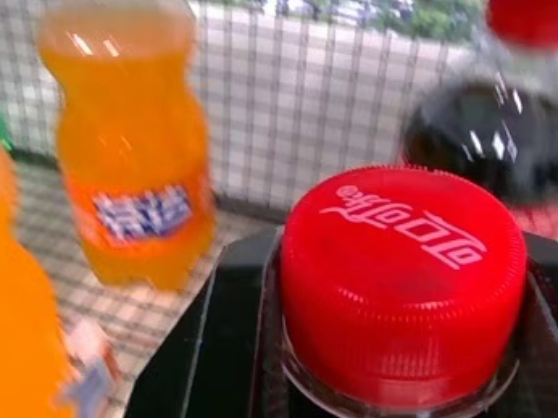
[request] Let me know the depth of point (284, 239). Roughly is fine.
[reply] 8 cm
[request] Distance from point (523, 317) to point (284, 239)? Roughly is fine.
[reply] 3 cm
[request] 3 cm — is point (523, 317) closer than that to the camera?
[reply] nope
